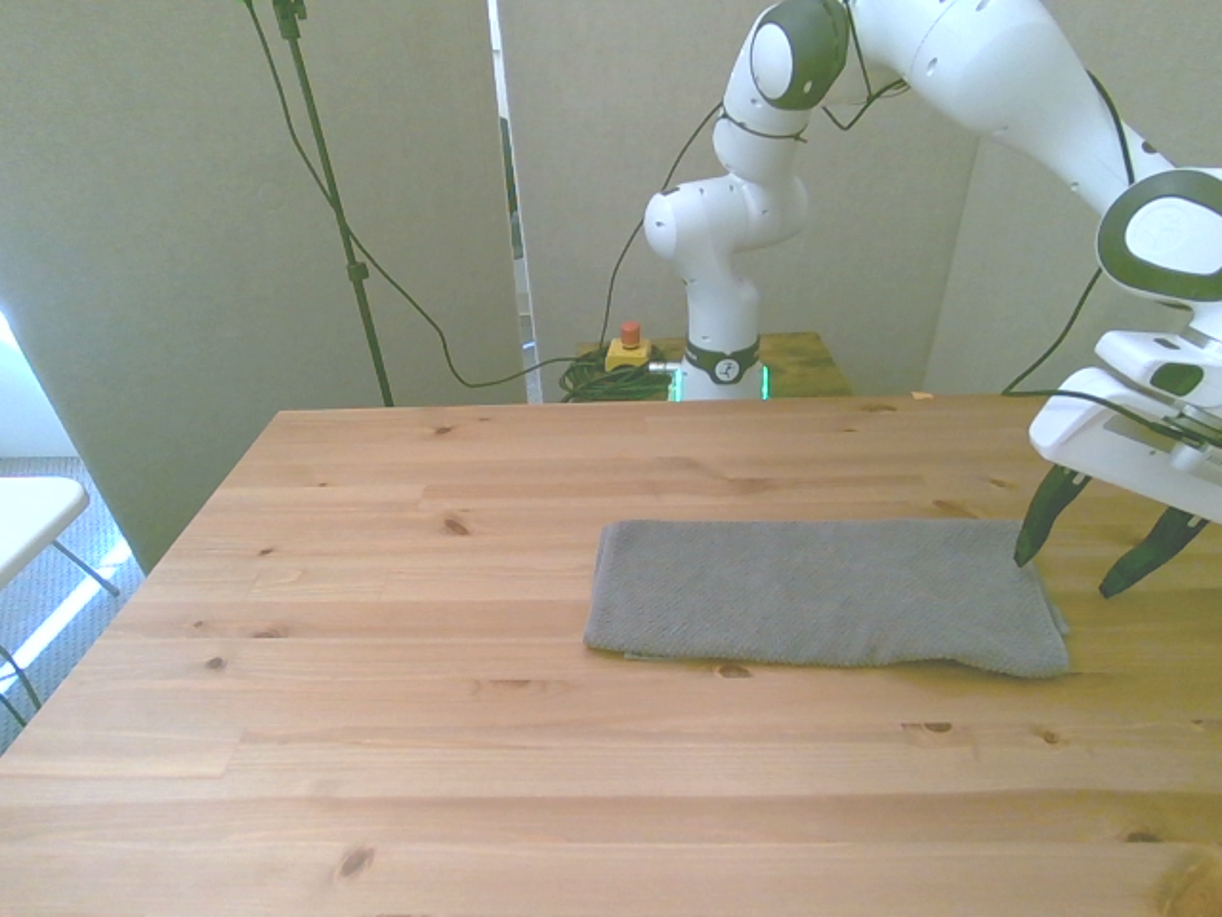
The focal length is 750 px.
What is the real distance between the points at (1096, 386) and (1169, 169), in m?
0.165
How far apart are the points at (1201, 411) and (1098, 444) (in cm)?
6.9
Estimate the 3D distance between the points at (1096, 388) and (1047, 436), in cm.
4.8
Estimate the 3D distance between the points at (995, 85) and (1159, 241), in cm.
19.6
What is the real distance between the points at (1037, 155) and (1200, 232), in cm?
20.9
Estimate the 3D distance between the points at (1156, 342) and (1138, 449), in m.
0.082
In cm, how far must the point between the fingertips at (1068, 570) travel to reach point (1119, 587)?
4.2
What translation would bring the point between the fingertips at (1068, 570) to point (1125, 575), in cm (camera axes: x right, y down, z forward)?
4.2, 0.3, -1.1
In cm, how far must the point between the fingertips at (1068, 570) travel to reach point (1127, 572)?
4.5
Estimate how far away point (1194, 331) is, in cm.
54.8
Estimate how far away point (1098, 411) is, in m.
0.557
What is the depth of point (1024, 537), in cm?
63.9
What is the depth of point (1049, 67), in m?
0.621
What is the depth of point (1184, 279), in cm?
53.2
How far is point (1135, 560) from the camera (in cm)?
63.1
